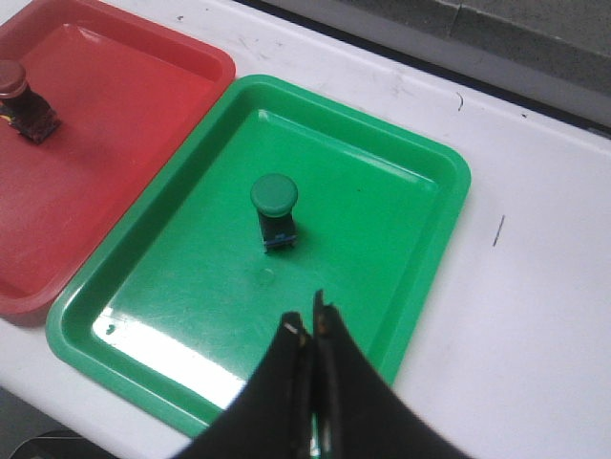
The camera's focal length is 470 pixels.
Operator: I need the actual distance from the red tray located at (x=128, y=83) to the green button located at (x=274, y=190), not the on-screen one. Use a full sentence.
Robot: The direct distance between the red tray located at (x=128, y=83) and the green button located at (x=274, y=190) works out to 25.8 cm.
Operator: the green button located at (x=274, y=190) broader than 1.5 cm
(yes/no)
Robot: Yes.
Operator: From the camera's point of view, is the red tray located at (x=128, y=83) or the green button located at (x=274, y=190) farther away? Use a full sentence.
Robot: Comparing the red tray located at (x=128, y=83) and the green button located at (x=274, y=190), the more distant object is the red tray.
